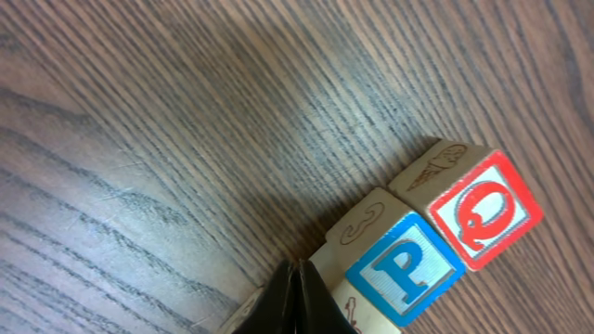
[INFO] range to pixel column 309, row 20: 0.106m
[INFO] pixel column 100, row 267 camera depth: 0.115m
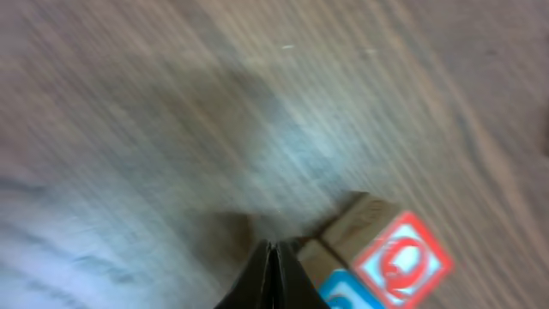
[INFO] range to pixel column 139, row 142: 0.110m
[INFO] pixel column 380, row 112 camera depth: 0.125m
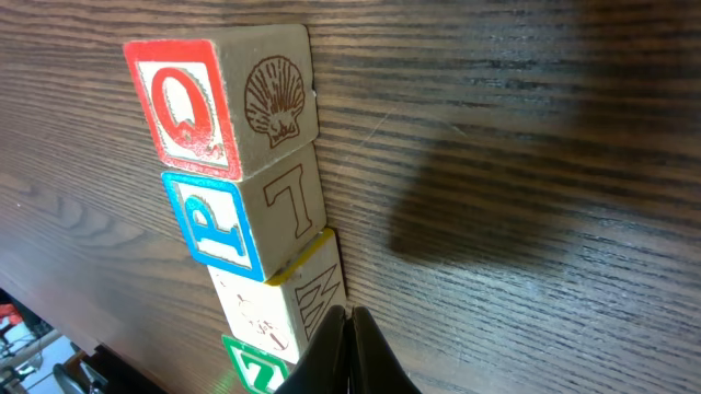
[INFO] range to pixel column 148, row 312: 0.245m
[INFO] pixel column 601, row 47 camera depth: 0.061m
